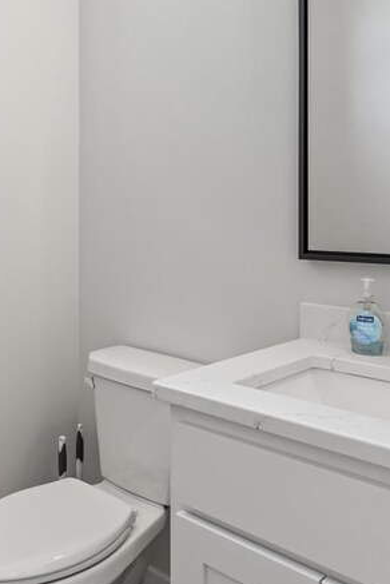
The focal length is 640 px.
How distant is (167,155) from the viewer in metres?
1.78

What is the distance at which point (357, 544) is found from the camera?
0.97 metres

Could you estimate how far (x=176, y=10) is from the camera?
1698mm

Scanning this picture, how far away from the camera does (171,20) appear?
1.72 metres

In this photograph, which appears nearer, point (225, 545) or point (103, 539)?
point (225, 545)

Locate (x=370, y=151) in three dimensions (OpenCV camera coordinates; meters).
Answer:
(0.37, -0.30, 1.38)

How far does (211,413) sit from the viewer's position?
43.8 inches

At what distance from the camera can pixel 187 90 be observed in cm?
170

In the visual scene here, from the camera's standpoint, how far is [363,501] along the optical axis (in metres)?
0.95

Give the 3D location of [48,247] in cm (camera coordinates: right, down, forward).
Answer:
(-46, -14, 201)

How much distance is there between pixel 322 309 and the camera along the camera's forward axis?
4.91 feet

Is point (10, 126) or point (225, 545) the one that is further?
point (10, 126)

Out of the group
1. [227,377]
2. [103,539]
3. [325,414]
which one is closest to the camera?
[325,414]

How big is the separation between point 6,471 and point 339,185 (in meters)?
1.27

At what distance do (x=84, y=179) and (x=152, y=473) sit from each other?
0.91 metres

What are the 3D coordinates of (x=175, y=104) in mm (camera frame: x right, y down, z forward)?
(-54, -522, 1739)

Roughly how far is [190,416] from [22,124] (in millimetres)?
1122

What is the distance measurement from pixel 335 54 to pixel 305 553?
982mm

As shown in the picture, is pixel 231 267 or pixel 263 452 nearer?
pixel 263 452

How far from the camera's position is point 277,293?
1592mm

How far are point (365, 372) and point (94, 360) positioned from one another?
30.6 inches

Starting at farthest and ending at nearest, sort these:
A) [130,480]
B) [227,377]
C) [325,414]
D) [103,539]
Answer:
1. [130,480]
2. [103,539]
3. [227,377]
4. [325,414]

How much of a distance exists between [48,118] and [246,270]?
32.4 inches
